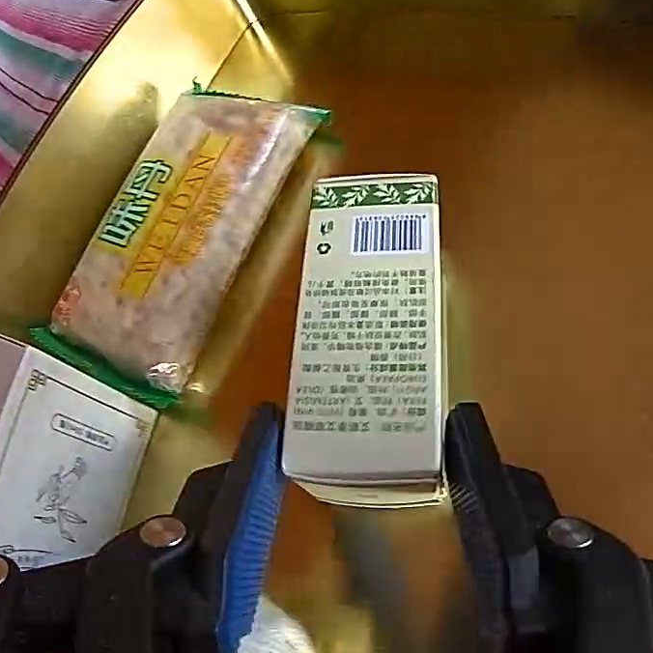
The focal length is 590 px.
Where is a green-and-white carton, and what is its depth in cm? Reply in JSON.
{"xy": [367, 331], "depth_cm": 11.5}
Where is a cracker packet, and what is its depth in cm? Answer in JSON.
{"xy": [186, 244], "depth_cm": 16.5}
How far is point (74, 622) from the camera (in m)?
0.062
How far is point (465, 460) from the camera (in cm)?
9.5
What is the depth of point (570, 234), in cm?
15.4
